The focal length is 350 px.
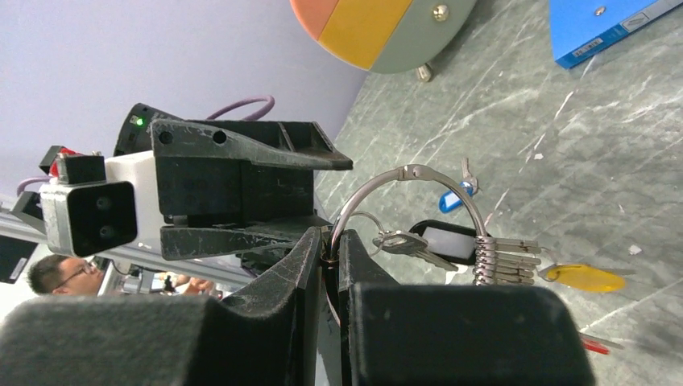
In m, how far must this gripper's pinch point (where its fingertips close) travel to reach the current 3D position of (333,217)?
0.505

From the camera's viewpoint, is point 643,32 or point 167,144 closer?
point 167,144

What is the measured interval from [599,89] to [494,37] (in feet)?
0.576

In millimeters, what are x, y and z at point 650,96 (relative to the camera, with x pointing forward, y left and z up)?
(245, -215, 68)

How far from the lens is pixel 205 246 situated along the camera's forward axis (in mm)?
208

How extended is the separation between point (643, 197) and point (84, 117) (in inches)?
32.67

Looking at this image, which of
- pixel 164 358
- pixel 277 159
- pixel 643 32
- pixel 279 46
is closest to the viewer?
pixel 164 358

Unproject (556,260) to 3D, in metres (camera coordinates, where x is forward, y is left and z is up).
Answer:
(0.263, -0.158, -0.052)

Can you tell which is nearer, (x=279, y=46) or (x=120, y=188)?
(x=120, y=188)

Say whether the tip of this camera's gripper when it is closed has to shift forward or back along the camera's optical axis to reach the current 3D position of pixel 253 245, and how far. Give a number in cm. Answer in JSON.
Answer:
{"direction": "forward", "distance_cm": 5.1}

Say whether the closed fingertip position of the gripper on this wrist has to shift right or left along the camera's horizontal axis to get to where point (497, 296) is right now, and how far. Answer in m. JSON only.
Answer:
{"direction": "right", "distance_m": 0.020}

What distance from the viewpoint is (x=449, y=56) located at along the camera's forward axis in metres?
0.494

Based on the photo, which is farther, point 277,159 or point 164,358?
point 277,159

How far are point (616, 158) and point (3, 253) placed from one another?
1500 mm

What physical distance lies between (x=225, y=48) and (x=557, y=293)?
2.236 ft

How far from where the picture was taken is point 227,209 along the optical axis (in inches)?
8.74

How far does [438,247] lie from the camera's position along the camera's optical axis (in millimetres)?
176

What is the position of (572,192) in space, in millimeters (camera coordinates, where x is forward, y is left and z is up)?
(271, -176, -1)

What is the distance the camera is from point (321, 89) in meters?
0.759

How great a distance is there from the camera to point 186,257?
8.36 inches

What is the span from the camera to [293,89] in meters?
0.745

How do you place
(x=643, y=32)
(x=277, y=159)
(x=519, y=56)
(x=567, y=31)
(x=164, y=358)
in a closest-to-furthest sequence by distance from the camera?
(x=164, y=358) → (x=277, y=159) → (x=643, y=32) → (x=567, y=31) → (x=519, y=56)

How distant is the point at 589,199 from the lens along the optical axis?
0.846 ft

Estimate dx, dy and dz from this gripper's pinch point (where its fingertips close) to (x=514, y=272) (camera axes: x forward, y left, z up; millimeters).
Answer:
(14, -84, -19)

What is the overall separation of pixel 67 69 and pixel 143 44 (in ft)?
0.453

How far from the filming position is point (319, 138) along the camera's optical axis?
220 mm

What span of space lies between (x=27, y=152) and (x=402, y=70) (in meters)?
0.702
